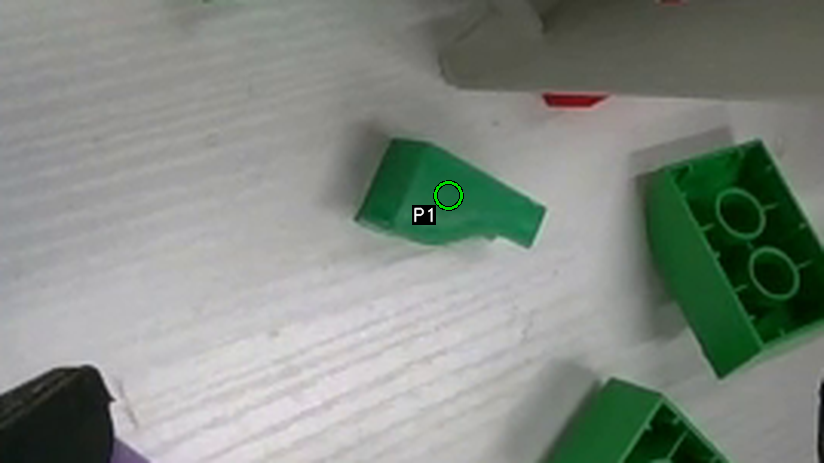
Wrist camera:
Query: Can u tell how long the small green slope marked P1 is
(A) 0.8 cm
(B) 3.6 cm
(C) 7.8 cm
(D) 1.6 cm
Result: B
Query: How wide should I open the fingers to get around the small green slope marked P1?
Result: 1.8 cm.
